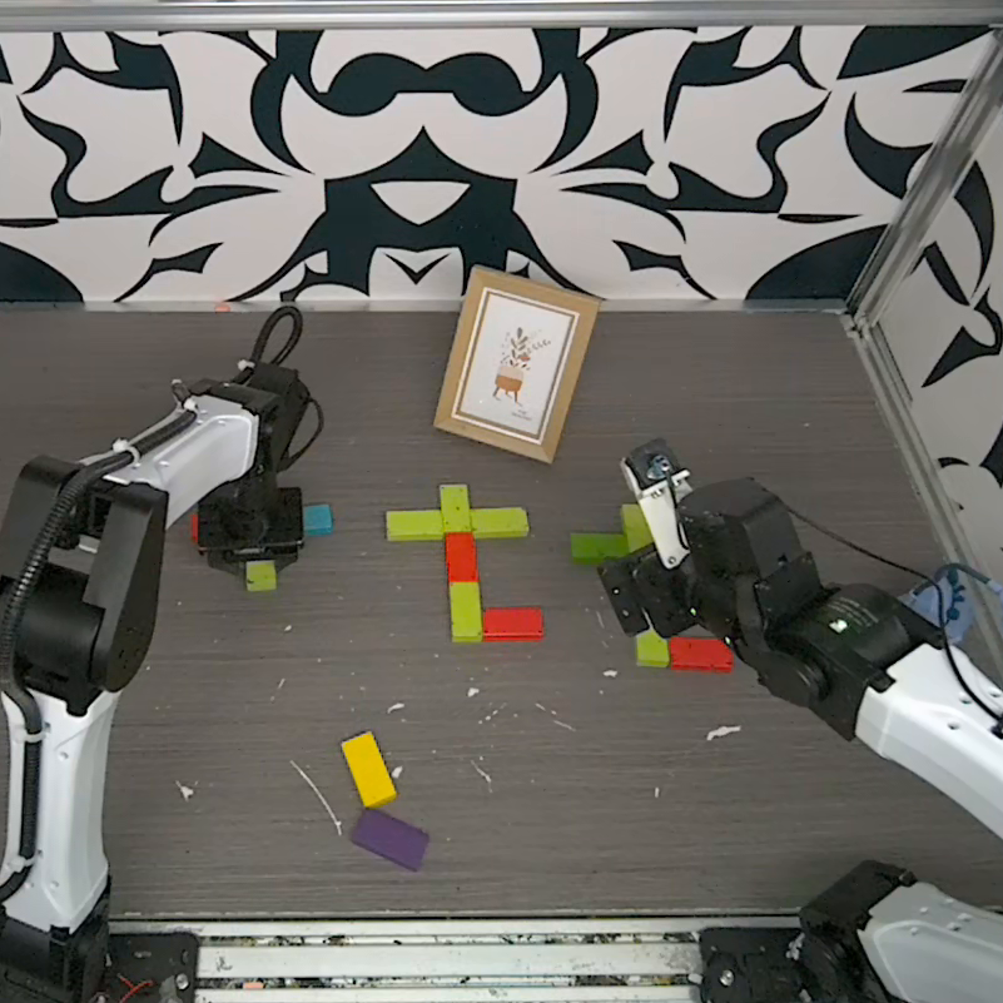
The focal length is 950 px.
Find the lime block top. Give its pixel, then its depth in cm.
(401, 526), 101.1 cm
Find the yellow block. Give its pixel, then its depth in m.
(367, 764), 0.857 m
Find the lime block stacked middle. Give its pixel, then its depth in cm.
(457, 511), 102.5 cm
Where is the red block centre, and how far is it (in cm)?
(461, 552), 99.7 cm
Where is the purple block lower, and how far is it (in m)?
(385, 833), 0.836 m
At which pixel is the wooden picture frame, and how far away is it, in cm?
(517, 354), 105.5 cm
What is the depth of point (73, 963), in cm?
65.4
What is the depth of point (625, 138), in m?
1.091
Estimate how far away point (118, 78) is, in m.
1.014
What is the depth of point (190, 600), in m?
0.964
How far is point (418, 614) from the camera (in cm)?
95.9
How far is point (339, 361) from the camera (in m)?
1.225
